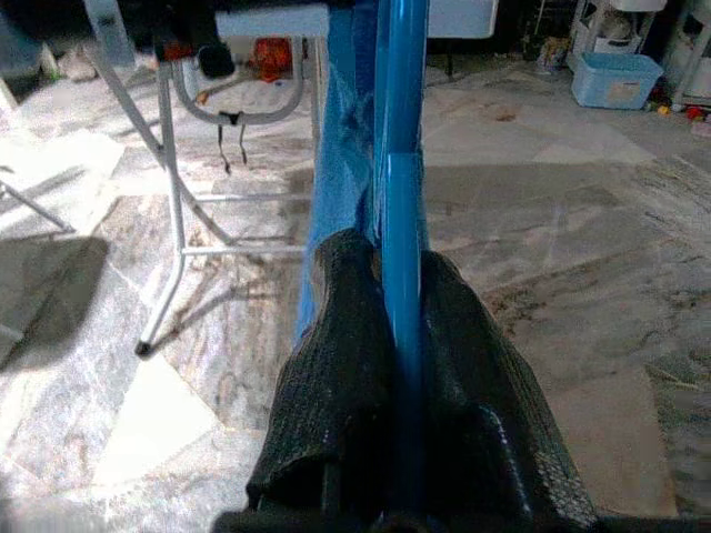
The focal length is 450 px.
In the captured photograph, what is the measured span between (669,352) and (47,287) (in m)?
1.529

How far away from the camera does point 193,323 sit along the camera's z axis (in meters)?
1.103

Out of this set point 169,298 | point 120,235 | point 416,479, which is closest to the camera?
point 416,479

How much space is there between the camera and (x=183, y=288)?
1188mm

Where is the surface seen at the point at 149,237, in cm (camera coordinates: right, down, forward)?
(-60.8, -7.5, 133.8)

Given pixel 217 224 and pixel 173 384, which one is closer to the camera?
pixel 173 384

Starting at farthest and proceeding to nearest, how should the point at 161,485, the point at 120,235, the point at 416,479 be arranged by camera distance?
the point at 120,235 > the point at 161,485 > the point at 416,479

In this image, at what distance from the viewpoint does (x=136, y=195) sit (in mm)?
1494

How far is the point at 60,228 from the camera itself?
137.5 centimetres

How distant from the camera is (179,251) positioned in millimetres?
1071

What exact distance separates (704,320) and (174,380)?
47.99 inches

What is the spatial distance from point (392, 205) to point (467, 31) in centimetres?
52.3

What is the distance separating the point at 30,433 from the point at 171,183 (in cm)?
59.1

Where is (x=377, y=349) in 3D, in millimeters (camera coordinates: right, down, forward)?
(3, 12, 63)

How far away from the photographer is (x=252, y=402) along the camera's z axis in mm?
948

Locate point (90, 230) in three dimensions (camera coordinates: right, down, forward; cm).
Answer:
(-80.1, -9.8, 136.8)

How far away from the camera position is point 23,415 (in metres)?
0.941

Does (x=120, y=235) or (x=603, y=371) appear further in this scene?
(x=120, y=235)

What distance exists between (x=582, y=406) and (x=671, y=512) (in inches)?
8.07

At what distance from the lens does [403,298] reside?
7.0cm

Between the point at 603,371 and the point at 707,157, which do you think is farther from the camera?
the point at 707,157

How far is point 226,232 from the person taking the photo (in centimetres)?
133.1

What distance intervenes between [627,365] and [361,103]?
3.387 ft
